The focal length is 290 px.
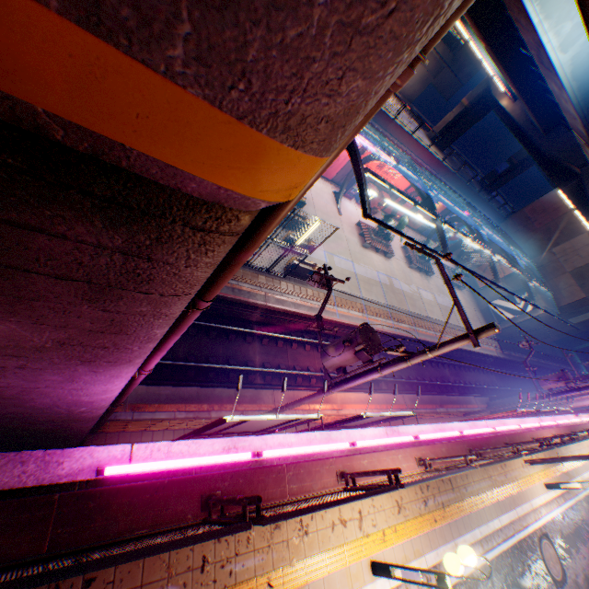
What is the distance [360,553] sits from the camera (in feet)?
19.6

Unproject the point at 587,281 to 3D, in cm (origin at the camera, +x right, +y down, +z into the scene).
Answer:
(2902, -132, 2916)

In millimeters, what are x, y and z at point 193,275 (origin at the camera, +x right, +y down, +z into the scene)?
(-725, -136, 2119)

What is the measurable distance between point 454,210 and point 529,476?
20.0 meters

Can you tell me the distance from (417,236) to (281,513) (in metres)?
37.1

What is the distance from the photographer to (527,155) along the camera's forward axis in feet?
131

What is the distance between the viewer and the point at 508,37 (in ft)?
62.3

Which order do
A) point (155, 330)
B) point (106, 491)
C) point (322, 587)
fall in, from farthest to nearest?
point (322, 587) > point (106, 491) > point (155, 330)

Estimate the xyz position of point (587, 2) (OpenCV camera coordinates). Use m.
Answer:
(5.64, -5.62, 5.66)

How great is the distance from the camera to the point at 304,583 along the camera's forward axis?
5.12m

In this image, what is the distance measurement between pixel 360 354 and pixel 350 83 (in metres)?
6.96

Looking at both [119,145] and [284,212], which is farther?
[284,212]

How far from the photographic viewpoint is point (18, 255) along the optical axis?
168 centimetres

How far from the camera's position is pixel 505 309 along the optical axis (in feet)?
110

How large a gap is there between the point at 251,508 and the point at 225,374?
10253 mm

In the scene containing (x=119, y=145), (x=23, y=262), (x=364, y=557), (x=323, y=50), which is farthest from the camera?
(x=364, y=557)

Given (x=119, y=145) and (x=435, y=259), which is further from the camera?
(x=435, y=259)

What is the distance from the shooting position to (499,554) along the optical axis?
8750mm

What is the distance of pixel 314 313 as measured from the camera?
58.9ft

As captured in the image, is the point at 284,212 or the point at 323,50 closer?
the point at 323,50

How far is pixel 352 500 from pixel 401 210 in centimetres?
3275

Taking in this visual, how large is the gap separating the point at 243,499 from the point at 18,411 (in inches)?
151

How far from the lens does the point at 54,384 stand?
361cm
